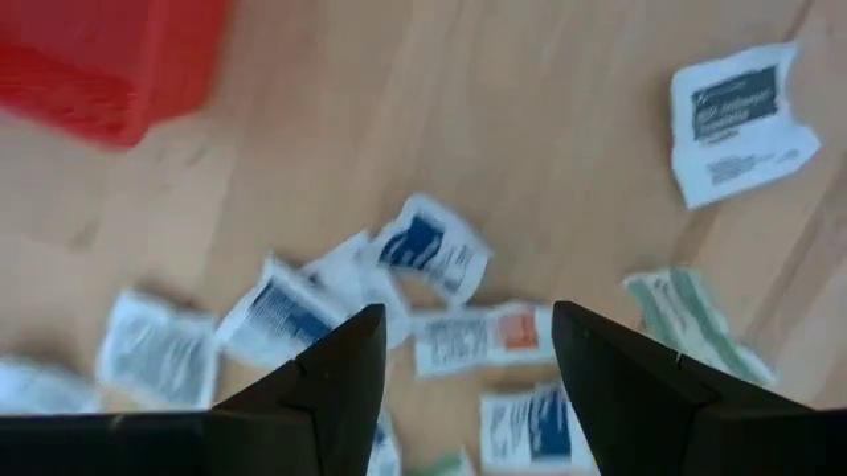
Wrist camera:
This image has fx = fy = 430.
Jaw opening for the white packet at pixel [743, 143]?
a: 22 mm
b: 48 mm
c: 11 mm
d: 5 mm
b

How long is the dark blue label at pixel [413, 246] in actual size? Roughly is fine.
24 mm

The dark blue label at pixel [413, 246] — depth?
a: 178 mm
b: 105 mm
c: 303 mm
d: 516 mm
a

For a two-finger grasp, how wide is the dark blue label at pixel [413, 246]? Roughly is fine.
17 mm

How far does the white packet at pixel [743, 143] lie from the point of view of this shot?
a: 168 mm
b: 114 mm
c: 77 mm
a

